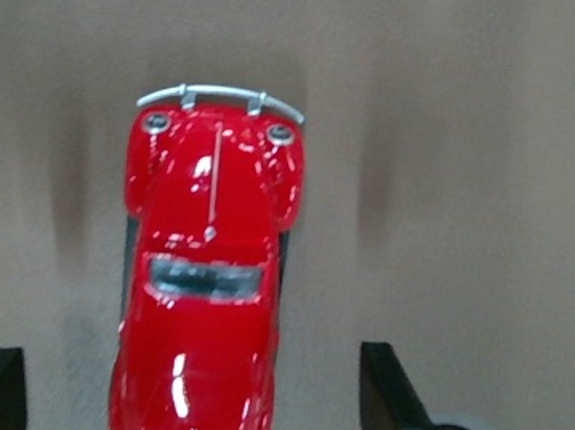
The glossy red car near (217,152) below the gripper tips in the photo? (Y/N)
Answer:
N
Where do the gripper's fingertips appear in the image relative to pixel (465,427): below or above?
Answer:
above
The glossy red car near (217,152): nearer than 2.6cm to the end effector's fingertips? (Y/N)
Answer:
N
